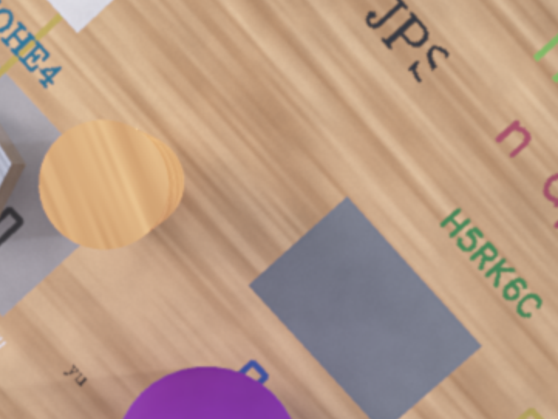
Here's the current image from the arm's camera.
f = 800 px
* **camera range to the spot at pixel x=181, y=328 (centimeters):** 28.8
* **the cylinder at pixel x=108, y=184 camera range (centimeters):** 20.7
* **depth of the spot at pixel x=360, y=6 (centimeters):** 28.7
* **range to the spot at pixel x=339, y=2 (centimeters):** 28.6
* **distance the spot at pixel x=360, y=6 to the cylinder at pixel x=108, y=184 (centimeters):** 12.6
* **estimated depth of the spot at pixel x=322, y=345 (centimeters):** 29.2
